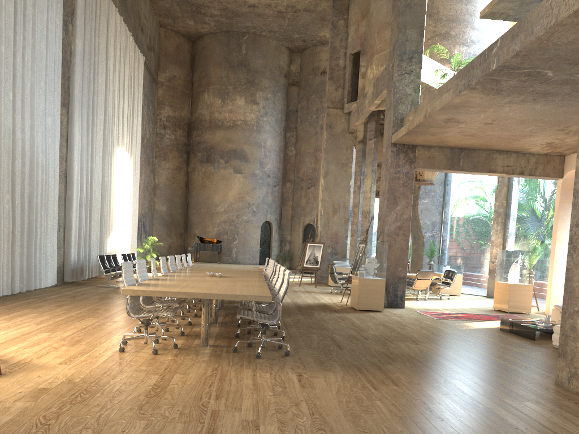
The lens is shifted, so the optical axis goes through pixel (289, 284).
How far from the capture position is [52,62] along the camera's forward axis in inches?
444

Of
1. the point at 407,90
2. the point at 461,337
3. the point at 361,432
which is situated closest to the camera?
the point at 361,432

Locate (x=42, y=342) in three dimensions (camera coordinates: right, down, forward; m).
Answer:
(-2.97, 0.70, 5.96)

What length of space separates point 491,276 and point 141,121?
15264 mm

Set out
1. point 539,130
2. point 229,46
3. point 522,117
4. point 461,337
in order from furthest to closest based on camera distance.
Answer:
point 229,46 → point 539,130 → point 522,117 → point 461,337

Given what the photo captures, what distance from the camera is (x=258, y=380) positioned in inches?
189

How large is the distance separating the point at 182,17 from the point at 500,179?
634 inches

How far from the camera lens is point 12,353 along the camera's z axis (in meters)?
5.32

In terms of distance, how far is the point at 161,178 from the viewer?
80.8 ft

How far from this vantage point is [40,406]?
12.2 ft

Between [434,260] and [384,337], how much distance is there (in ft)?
38.2

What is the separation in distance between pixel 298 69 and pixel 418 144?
668 inches

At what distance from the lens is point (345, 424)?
12.2ft

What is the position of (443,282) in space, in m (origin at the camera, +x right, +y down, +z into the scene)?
(4.76, -0.04, 15.34)

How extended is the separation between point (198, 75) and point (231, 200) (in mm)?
6643

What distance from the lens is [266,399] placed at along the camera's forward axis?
4.22 m

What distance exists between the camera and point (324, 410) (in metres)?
4.00

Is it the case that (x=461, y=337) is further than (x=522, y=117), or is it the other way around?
(x=522, y=117)

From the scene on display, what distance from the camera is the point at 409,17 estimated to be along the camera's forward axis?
37.3 feet

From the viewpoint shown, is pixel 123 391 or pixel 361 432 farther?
pixel 123 391

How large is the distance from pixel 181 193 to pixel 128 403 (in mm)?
22819

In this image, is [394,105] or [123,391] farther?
[394,105]

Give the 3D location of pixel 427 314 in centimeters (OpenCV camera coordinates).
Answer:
(302, 66, 1087)
